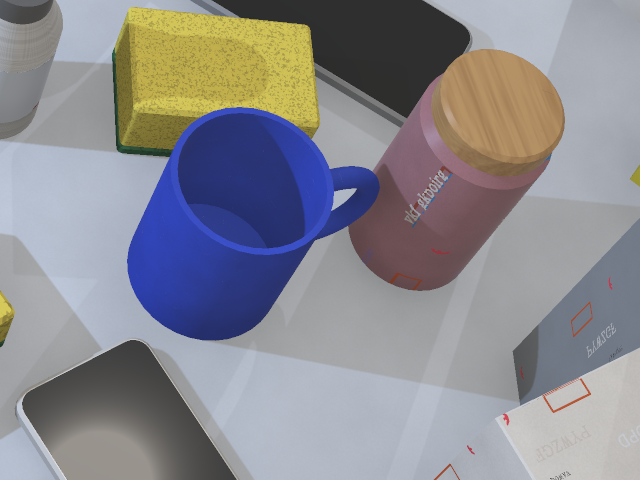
Query: How far does the camera sit from the sponge at column 206, row 74 in centimetres? Roughly is fine. Reply in plain English.
Result: That's 83 centimetres.
Query: 50 centimetres: is the mug at column 244, row 204 farther than that from the camera? Answer yes or no.
Result: yes
Query: What distance separates the jar at column 458, row 168 from the camera in centimetres? Roughly is fine. Reply in plain English.
Result: Close to 76 centimetres.
Query: Compare the surface at column 571, row 25 with the surface at column 291, row 211: which one is closer to the camera? Reply in plain English.
Result: The surface at column 291, row 211 is in front.
Query: Quick one: depth of the surface at column 214, row 62 in centimetres? Roughly is fine. Reply in plain English.
Result: Estimated at 83 centimetres.
Query: What's the distance from my viewpoint to the surface at column 257, row 31 in centimetres? Roughly is fine. Reply in plain English.
Result: The camera is 85 centimetres from the surface at column 257, row 31.
